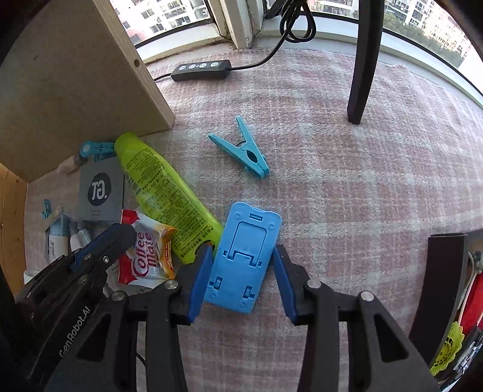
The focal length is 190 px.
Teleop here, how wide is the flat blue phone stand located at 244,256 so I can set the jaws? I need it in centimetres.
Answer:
Probably around 3.6 centimetres.
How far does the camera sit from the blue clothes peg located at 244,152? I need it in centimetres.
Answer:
The depth is 12.9 centimetres.
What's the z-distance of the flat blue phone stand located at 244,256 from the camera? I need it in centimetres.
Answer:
I'd say 11.9 centimetres.
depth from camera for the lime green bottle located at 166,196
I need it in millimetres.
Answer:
Approximately 137 millimetres.
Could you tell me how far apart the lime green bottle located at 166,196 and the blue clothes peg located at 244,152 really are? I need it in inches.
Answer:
I'd say 2.7 inches.
